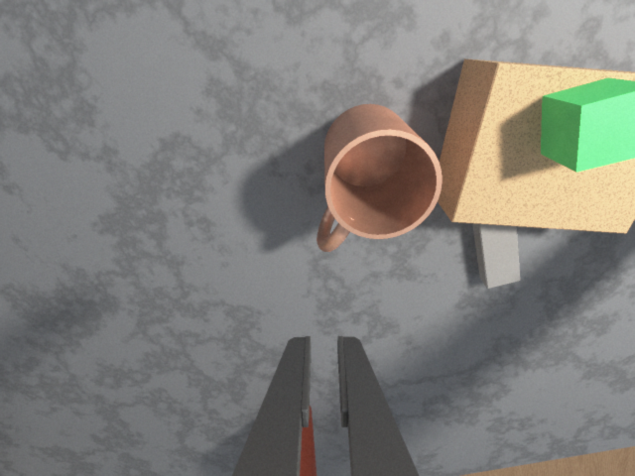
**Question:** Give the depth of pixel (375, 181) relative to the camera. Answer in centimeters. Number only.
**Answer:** 28.5

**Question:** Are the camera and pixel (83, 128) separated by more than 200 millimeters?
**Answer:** Yes.

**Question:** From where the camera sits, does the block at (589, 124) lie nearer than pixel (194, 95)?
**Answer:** Yes.

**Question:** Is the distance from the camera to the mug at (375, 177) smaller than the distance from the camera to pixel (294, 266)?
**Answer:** Yes.

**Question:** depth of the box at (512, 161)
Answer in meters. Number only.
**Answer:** 0.224

